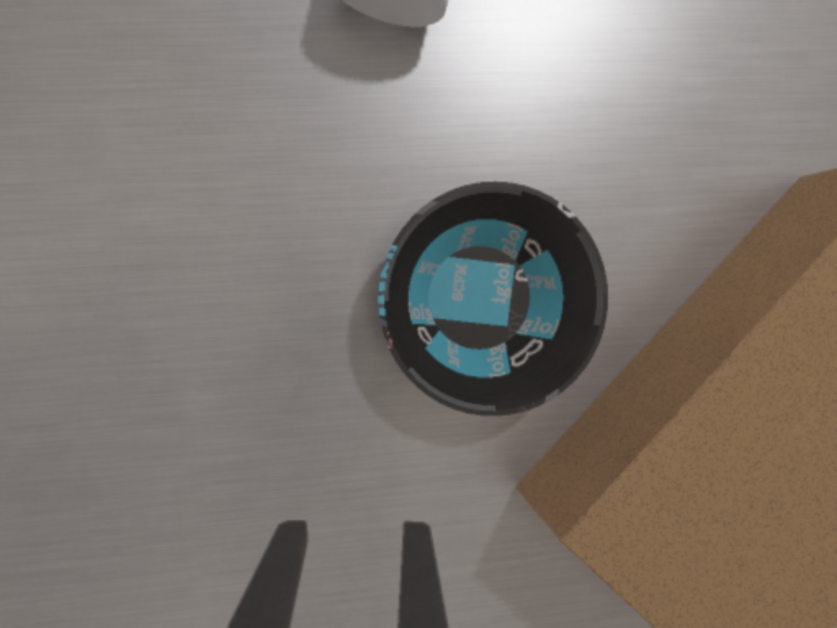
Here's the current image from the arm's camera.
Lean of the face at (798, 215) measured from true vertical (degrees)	0°
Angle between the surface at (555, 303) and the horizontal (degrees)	54°
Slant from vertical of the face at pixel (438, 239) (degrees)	36°
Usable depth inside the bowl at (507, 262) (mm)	37 mm
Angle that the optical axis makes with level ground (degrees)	83°
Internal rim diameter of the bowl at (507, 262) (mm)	111 mm
